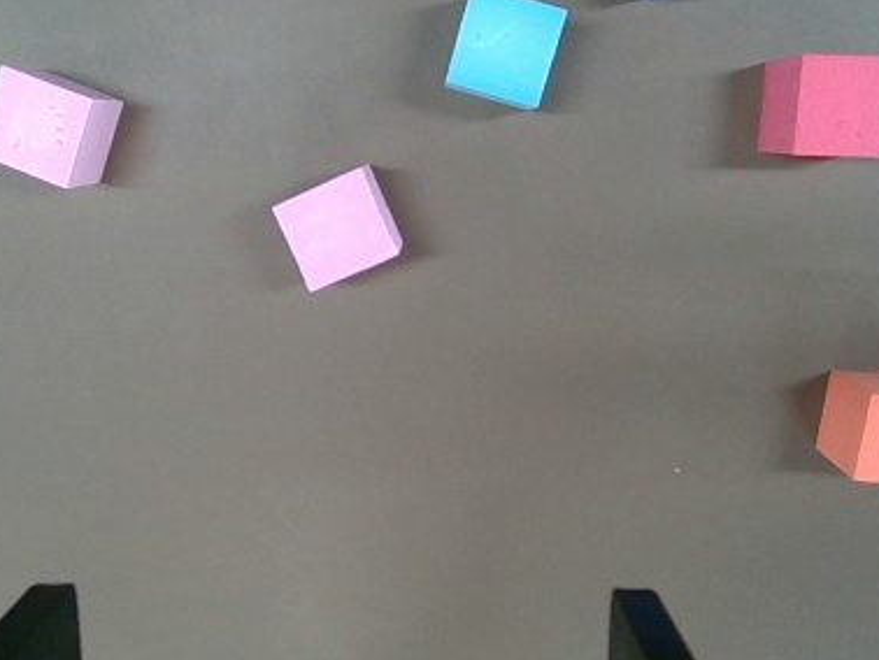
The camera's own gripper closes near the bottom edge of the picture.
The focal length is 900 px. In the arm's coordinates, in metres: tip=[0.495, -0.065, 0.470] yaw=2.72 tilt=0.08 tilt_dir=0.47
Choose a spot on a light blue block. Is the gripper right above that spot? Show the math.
Light blue block: at (510, 33)
Where the gripper would land: (419, 287)
Offset right in the picture: about 0.060 m
Offset up in the picture: about 0.163 m
Picture right, in the arm's axes = (cos(yaw), sin(yaw)) = (cos(2.72), sin(2.72)) = (-0.912, 0.409)
Picture up, in the arm's axes = (-sin(yaw), cos(yaw)) = (-0.409, -0.912)
Move = offset right * picture right + offset up * picture up = 0.060 * (-0.912, 0.409) + 0.163 * (-0.409, -0.912) = (-0.121, -0.124) m
Goal = tip + move = (0.495, -0.065) + (-0.121, -0.124) = (0.374, -0.189) m
Distance to move = sqrt((-0.121)^2 + (-0.124)^2) = 0.173 m
Lined up (within 0.02 m)? 0.173 >= 0.02, so no
